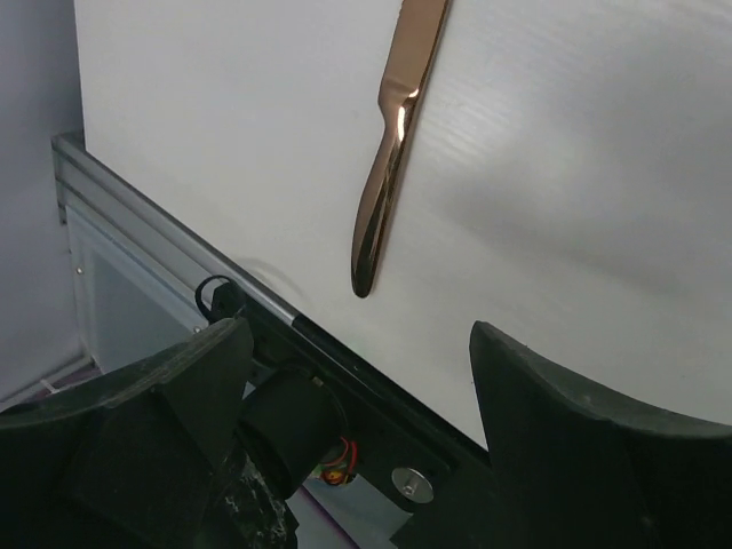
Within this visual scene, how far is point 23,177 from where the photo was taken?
0.35 metres

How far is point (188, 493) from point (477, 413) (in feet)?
0.58

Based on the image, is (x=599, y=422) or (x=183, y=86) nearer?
(x=599, y=422)

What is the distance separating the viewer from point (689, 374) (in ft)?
0.59

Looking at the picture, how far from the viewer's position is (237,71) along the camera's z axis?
236mm

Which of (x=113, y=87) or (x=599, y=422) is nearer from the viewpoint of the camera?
(x=599, y=422)

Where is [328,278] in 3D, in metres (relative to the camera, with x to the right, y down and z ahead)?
(-0.025, 0.000, 0.263)

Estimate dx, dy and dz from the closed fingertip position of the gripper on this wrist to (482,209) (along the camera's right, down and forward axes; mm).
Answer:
(53, -46, 47)

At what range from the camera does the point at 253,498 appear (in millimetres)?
206

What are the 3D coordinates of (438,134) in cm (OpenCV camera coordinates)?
(2.9, -6.2, 19.3)

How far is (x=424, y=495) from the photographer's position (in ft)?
0.96

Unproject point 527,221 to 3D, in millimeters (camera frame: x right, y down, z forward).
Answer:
(66, -24, 188)

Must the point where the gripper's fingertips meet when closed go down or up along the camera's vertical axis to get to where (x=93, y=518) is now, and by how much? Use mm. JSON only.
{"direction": "down", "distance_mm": 22}

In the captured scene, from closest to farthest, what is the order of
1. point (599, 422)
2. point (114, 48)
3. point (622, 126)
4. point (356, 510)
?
1. point (599, 422)
2. point (622, 126)
3. point (114, 48)
4. point (356, 510)

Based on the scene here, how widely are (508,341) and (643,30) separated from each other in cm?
11.3

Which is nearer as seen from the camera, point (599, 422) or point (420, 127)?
point (599, 422)

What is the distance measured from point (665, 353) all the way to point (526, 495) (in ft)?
0.41

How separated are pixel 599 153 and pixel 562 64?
0.114ft

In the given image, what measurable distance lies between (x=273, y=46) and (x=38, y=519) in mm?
215

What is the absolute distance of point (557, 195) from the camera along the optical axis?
17.7 cm

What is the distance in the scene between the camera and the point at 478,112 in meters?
0.18

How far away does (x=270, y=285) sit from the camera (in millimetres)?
293

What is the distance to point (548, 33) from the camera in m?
0.16

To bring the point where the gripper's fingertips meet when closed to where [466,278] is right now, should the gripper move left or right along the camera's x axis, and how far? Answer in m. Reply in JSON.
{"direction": "right", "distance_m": 0.050}

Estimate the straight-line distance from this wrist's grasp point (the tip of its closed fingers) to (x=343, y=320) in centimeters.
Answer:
12.3

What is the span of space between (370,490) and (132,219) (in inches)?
10.87

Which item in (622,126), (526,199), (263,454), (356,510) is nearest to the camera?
(622,126)
